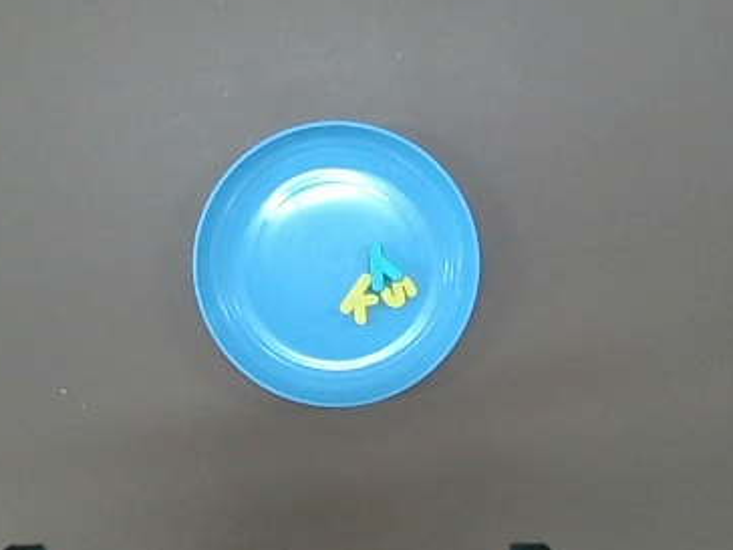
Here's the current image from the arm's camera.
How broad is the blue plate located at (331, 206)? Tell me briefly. About 196 mm across.
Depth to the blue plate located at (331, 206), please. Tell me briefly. 555 mm from the camera.
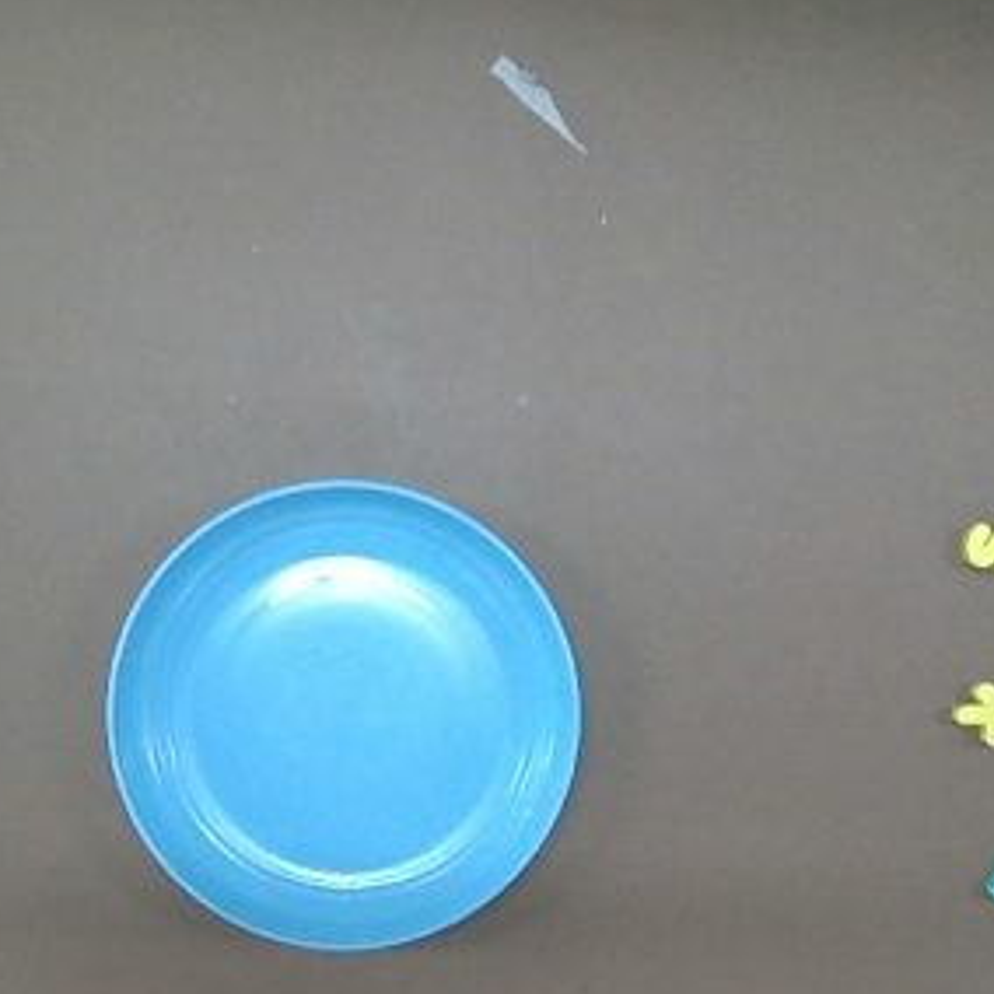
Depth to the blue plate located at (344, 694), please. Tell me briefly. 586 mm from the camera.
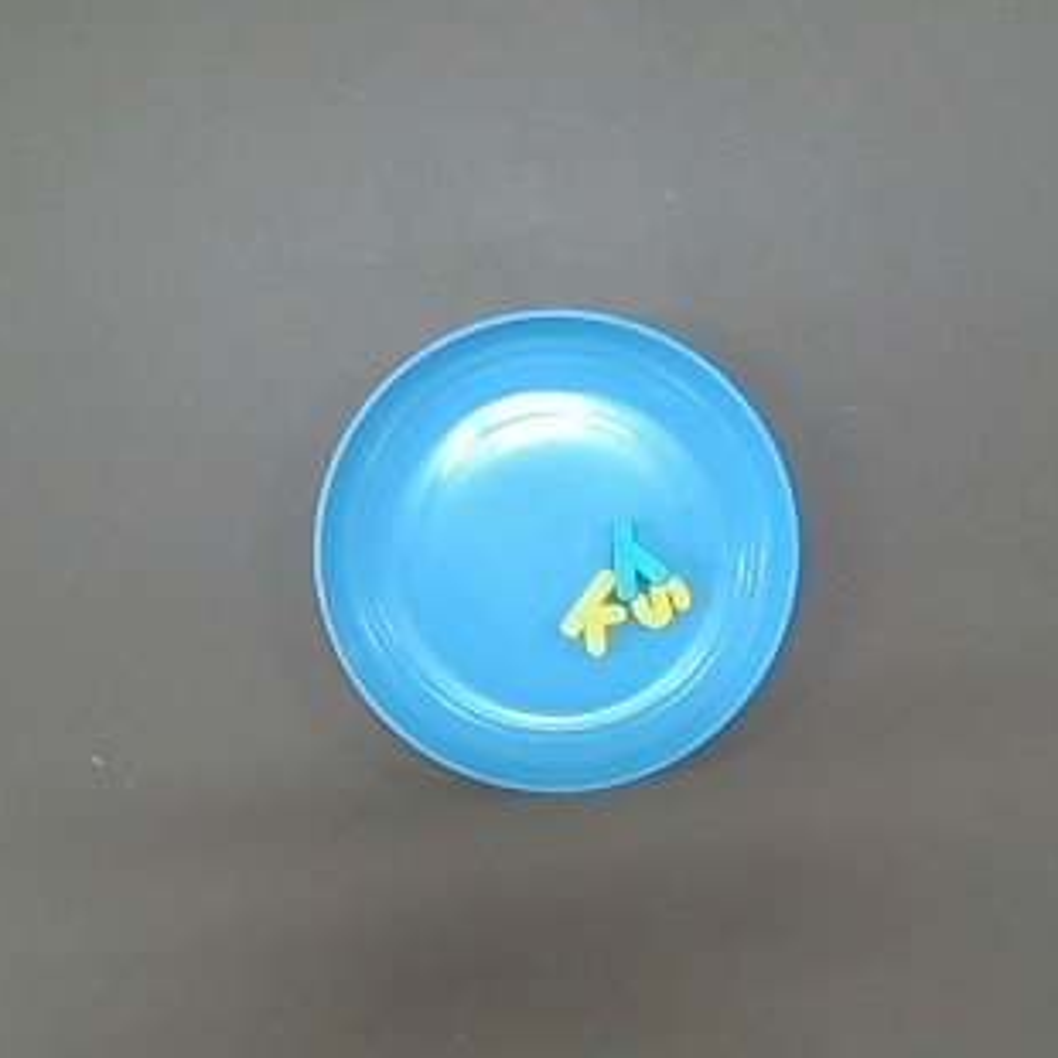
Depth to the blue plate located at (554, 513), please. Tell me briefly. 557 mm from the camera.
